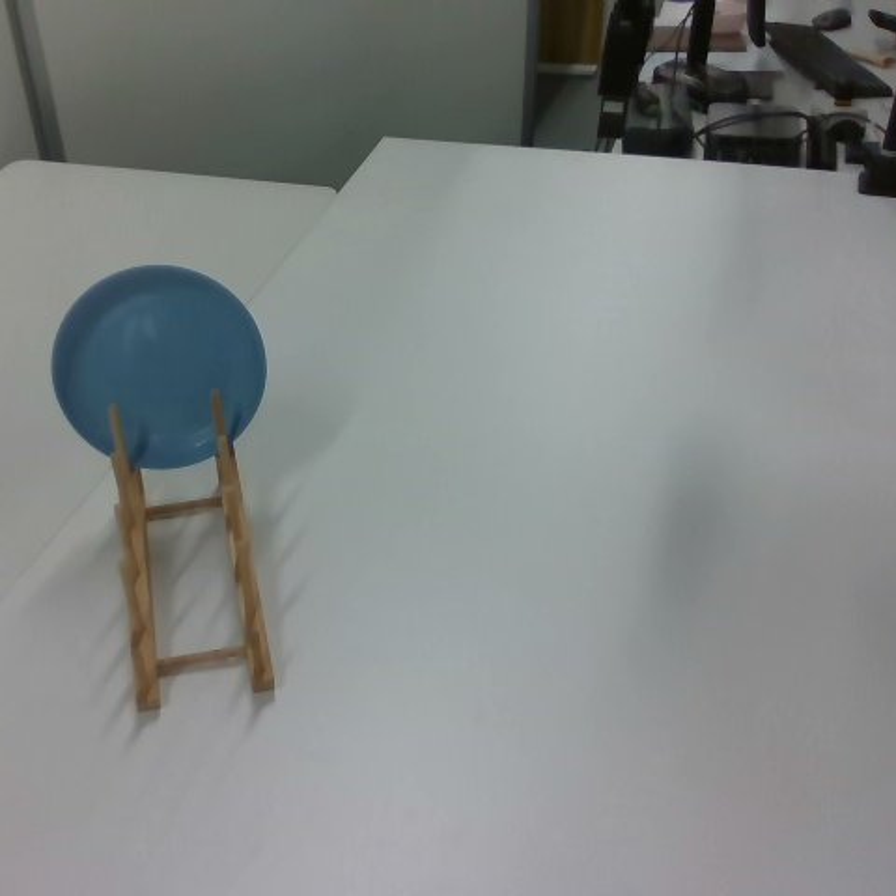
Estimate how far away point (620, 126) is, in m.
0.979
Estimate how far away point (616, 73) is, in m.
1.045
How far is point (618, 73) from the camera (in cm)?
104.5
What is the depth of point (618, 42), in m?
0.917
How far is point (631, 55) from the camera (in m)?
0.919
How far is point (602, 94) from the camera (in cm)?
94.3
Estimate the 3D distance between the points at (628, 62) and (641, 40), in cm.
4.3
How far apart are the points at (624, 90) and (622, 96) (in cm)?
0.5
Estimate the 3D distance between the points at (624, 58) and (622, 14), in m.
0.042
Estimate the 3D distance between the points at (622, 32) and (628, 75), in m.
0.034
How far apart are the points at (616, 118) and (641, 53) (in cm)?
5.5
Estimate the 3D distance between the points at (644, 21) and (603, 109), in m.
0.076
